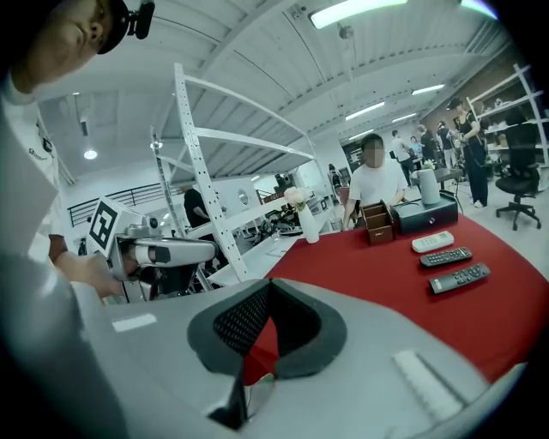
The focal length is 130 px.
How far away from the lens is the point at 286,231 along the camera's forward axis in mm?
1281

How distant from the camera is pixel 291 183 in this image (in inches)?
41.20

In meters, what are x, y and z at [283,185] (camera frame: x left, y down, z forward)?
(-0.099, -0.254, 1.088)

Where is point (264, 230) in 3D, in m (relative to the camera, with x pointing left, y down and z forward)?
(0.171, 0.351, 3.055)

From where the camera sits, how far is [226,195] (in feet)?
14.124

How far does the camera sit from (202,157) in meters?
0.458

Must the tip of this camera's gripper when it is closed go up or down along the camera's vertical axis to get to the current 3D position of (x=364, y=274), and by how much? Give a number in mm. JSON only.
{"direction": "down", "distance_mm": 112}

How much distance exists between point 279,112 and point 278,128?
162.9 cm

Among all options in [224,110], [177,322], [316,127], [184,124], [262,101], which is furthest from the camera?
[316,127]

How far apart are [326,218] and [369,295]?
138.7 cm

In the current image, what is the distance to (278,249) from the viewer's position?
1.010 meters

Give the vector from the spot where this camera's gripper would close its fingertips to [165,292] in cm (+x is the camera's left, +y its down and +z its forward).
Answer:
(16.4, 7.2, 5.1)

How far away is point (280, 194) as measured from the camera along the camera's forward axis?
2.901 feet

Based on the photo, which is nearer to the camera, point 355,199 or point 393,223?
point 393,223

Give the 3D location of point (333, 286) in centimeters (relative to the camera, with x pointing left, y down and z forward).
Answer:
(-17.0, 19.8, 31.5)

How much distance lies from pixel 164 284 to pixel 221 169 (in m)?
1.049

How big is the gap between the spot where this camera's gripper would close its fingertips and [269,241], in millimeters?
1221

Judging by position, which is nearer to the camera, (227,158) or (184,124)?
(184,124)

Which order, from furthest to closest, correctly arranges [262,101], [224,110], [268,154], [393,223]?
1. [262,101]
2. [268,154]
3. [224,110]
4. [393,223]

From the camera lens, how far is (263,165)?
141.3 centimetres

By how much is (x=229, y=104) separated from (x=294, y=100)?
90.32 inches

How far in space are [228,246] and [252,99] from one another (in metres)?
2.669

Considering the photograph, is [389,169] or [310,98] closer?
[389,169]

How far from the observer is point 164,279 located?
15.6cm

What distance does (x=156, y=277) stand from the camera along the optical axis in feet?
0.494

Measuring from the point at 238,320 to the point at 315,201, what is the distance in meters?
1.910

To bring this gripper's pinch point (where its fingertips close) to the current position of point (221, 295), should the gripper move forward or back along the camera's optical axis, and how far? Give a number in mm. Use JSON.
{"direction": "back", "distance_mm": 38}
